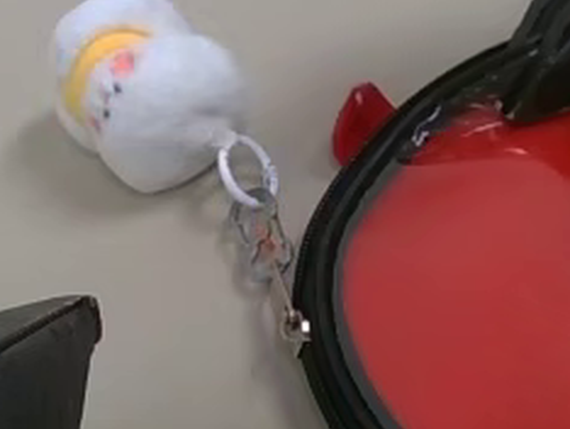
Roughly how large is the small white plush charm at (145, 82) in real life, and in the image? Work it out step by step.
Real size ≈ 4.4 cm
Opposite edges: (88, 148), (191, 31)
Size in the image = √((191 − 88)² + (148 − 31)²) = 156 px
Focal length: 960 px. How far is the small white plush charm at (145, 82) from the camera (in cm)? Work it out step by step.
Depth = focal length × real size ÷ size in the image = 960 × 4.4 ÷ 156 = 27.1 cm
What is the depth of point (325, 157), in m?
0.277
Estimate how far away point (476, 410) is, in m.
0.205
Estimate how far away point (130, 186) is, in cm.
27.9
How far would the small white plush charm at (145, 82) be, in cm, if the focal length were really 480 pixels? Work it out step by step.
Depth = focal length × real size ÷ size in the image = 480 × 4.4 ÷ 156 = 13.5 cm
